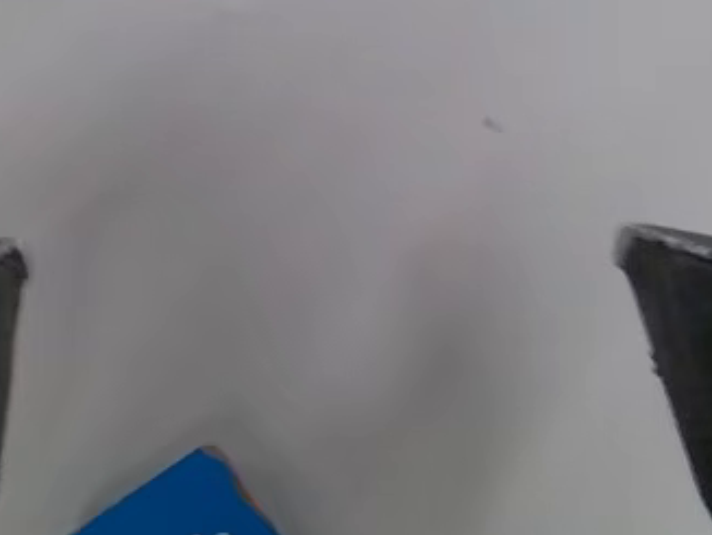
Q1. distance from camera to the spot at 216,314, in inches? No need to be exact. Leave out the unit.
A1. 6

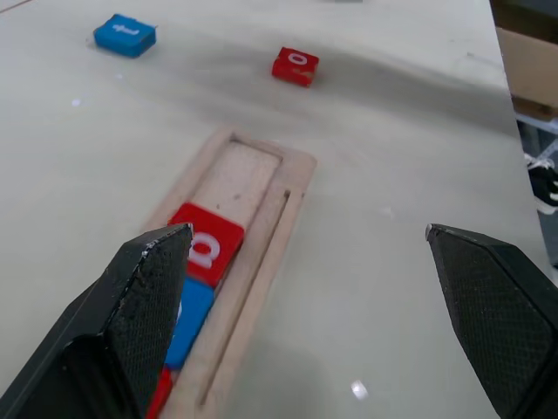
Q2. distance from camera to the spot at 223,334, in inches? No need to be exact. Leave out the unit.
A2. 5

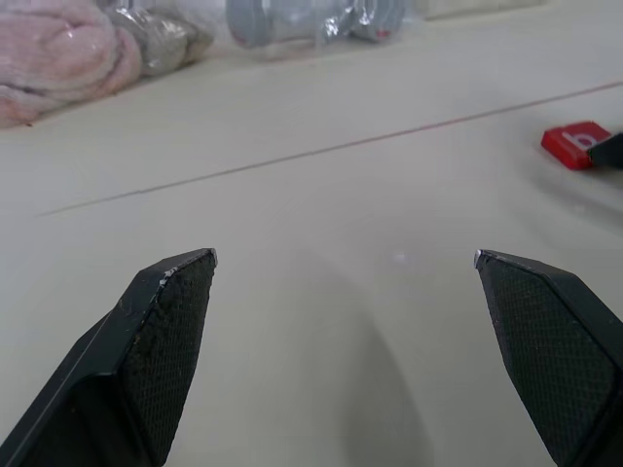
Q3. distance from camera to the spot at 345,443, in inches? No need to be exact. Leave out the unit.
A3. 4

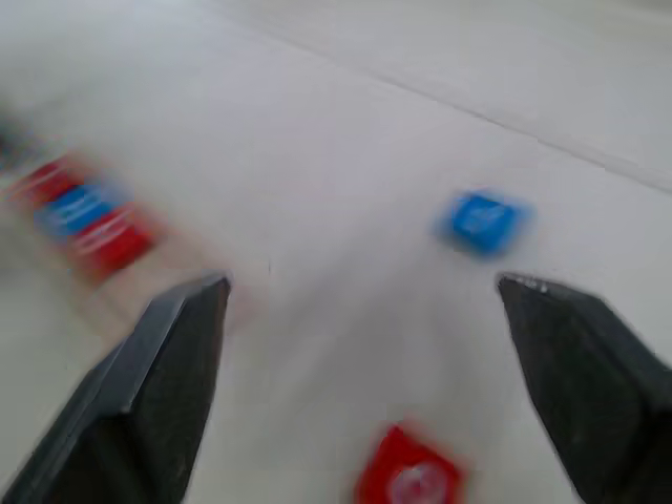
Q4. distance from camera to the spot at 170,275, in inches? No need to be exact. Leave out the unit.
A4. 8

